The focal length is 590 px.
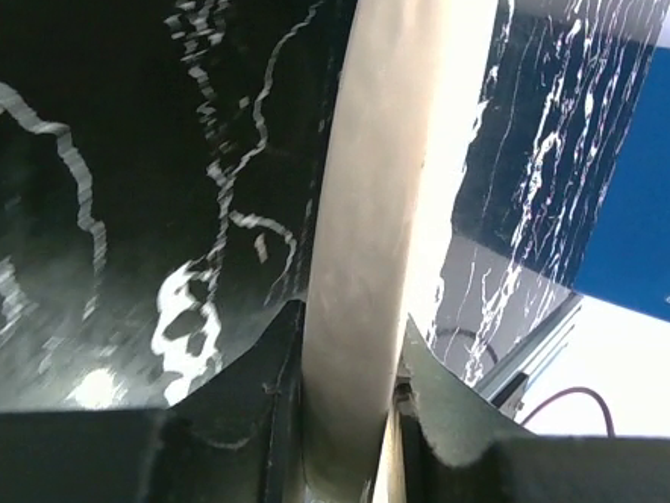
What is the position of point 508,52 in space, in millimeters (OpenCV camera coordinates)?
(90, -103, 300)

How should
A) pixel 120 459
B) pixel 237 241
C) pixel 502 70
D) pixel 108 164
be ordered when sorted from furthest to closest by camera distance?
1. pixel 502 70
2. pixel 237 241
3. pixel 108 164
4. pixel 120 459

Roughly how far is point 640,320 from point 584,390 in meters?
0.13

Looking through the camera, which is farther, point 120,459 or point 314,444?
point 314,444

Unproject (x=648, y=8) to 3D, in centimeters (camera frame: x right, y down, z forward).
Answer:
(27.1, -21.1, 49.5)

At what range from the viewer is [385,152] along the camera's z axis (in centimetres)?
7.5

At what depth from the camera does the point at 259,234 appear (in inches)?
7.77

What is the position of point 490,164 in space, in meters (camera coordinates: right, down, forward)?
(0.090, -0.050, 0.337)

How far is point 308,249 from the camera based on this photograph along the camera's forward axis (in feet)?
0.73

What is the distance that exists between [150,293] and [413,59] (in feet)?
0.39

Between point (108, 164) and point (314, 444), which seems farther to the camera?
point (108, 164)

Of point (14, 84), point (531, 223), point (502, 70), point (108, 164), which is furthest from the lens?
point (531, 223)

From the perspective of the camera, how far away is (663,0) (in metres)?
0.52

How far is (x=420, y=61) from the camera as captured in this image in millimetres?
73

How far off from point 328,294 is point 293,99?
0.12 m

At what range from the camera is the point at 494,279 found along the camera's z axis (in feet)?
1.40

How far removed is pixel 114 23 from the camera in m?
0.13

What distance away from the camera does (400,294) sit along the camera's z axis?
0.08m

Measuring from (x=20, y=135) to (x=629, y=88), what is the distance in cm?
56.3

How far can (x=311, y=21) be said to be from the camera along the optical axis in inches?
7.05

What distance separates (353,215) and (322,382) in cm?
2.5

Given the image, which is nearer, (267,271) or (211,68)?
(211,68)

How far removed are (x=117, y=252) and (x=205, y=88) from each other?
49 millimetres
